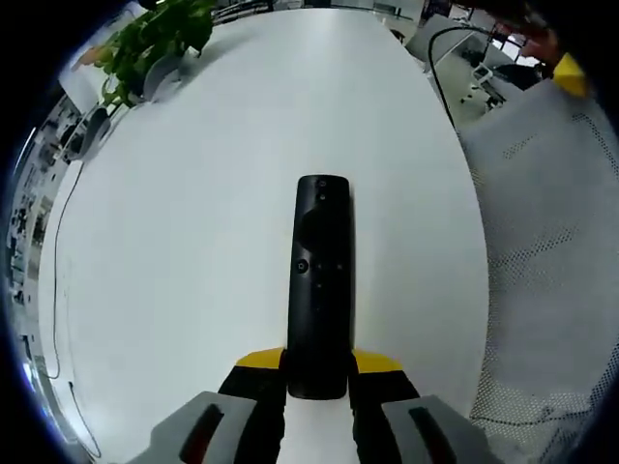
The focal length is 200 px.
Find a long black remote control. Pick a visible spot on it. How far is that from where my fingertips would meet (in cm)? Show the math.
Where the fingertips would meet: pixel (315, 327), depth ≈ 12.4 cm
Long black remote control: pixel (319, 348), depth ≈ 10.3 cm
Ahead = object depth - fingertip depth = 10.3 - 12.4 = -2.1 cm
Right of the fingertips ≈ 0.3 cm
Down from the fingertips ≈ 0.5 cm
Distance = sqrt(ahead^2 + right^2 + down^2) = sqrt((-2.1)^2 + 0.3^2 + 0.5^2) = 2.2 cm
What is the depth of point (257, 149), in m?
0.16
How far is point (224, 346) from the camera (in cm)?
12.1
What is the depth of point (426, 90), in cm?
19.8
